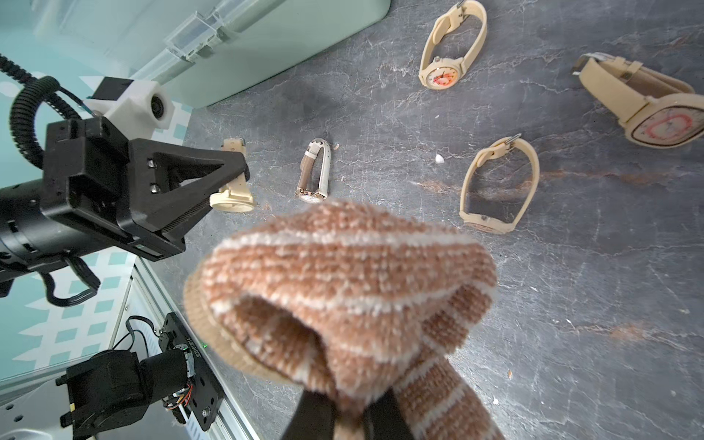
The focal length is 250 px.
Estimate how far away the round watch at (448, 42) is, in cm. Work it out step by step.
Real span: about 6.1 cm
Opposite edges: (430, 34), (477, 55)
Apparent span = sqrt((477 - 430)^2 + (55 - 34)^2) = 51 px
Depth = focal length * real span / apparent span = 250 * 6.1 / 51 = 29.9 cm
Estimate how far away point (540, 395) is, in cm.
20.6
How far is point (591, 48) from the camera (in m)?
0.223
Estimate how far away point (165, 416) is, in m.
0.490
